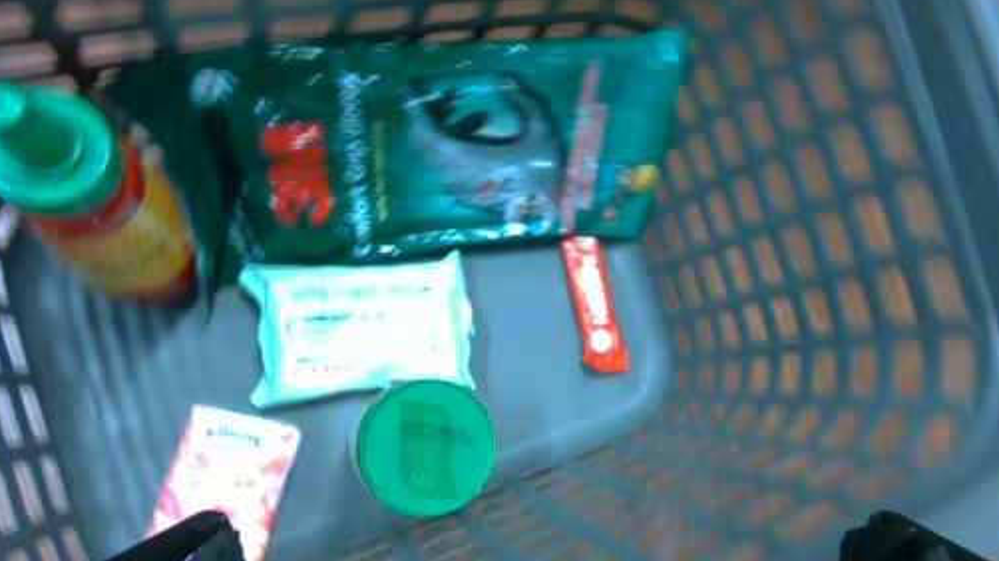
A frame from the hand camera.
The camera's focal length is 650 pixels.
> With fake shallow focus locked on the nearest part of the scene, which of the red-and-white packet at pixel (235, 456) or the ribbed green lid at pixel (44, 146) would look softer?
the red-and-white packet
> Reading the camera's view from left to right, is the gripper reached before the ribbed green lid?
no
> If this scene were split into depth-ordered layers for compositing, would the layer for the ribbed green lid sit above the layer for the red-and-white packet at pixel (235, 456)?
yes
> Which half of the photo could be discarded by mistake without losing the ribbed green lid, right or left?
right
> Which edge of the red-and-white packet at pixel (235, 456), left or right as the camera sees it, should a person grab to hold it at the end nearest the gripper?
right
